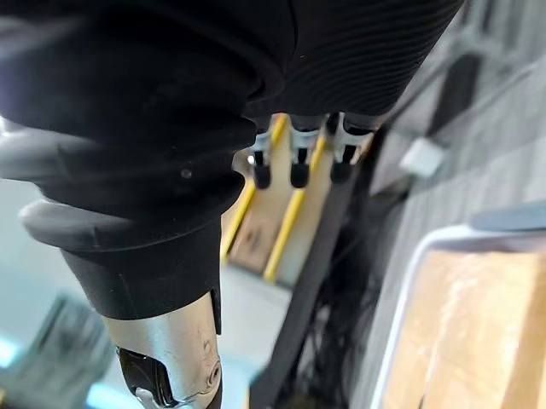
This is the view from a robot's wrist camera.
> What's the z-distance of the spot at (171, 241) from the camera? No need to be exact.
7 centimetres from the camera.
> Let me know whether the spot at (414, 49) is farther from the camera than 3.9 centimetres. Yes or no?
yes
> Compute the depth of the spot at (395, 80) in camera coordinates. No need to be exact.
The camera is 8 centimetres from the spot at (395, 80).
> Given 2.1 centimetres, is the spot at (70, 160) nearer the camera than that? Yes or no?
no
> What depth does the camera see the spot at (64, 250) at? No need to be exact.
The spot at (64, 250) sits about 7 centimetres away.
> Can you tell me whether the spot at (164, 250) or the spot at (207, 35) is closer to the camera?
The spot at (207, 35), it seems.
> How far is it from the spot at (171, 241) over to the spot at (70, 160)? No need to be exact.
Roughly 3 centimetres in a straight line.
